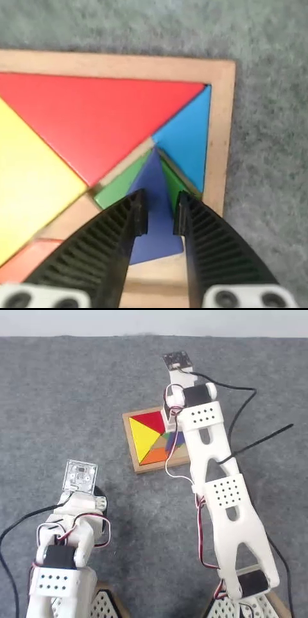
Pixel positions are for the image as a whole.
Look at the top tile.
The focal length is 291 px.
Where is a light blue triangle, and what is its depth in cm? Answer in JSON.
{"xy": [188, 144], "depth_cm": 13.3}
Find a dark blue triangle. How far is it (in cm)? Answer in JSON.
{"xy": [153, 176], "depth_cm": 13.3}
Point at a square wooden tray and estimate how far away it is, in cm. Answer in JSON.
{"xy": [220, 128], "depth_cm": 13.0}
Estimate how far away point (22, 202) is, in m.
0.144
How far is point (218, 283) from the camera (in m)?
0.079
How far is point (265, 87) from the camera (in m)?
0.126
